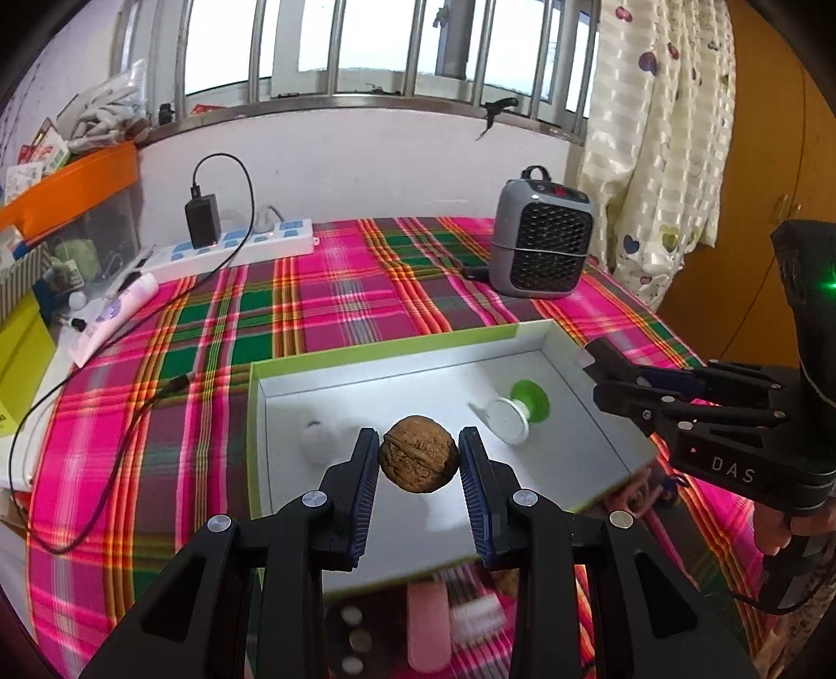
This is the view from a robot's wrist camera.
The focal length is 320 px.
Give your best guess for how wide the brown walnut is. (in cm) No need to be exact.

3

Check which of the brown walnut and the small white ball is farther from the camera.

small white ball

How much distance lies between the small white ball at x=319, y=439 and the white power strip at x=231, y=242, point to point? (in cm) No need to be exact.

32

